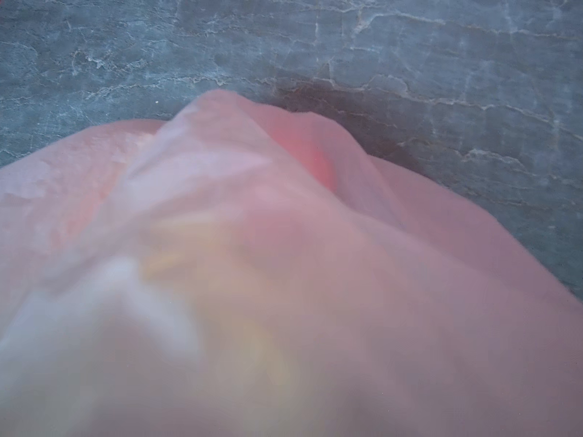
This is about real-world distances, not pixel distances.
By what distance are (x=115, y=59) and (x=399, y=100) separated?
26.4 cm

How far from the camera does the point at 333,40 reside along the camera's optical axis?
218 millimetres

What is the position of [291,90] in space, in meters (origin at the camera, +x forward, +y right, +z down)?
(0.210, -0.001, -0.104)

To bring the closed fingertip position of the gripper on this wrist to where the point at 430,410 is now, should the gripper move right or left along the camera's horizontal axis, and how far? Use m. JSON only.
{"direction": "right", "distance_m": 0.076}

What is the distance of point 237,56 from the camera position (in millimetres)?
218

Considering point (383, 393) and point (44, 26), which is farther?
point (44, 26)

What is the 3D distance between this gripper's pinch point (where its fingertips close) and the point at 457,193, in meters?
0.174

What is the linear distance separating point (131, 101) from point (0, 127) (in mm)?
134

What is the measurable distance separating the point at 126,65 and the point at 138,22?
0.047m

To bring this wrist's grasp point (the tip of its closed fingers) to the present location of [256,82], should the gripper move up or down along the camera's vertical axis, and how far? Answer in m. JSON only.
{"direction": "up", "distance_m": 0.161}

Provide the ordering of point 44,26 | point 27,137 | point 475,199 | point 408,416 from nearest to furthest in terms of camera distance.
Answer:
point 408,416 < point 475,199 < point 27,137 < point 44,26

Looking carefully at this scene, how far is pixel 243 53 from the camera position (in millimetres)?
218

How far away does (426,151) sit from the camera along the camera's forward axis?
19.7 cm

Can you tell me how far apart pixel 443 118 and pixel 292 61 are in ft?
0.434

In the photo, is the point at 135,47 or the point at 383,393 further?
the point at 135,47

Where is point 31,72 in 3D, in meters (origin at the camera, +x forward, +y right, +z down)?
(0.224, -0.262, -0.137)

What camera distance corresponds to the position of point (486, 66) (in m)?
0.208

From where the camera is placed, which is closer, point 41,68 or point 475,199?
point 475,199

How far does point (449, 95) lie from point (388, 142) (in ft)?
0.203

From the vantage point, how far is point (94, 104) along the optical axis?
21.5 cm

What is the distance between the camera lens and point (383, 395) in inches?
3.10

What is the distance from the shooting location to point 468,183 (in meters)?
0.192

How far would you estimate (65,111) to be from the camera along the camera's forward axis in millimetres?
215

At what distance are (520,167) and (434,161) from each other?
0.194 ft

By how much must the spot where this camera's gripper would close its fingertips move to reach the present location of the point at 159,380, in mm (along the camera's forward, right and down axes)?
(29, -60, 30)

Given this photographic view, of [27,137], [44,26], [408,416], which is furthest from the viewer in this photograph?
[44,26]

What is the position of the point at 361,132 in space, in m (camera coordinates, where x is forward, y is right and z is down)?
(0.201, 0.055, -0.065)
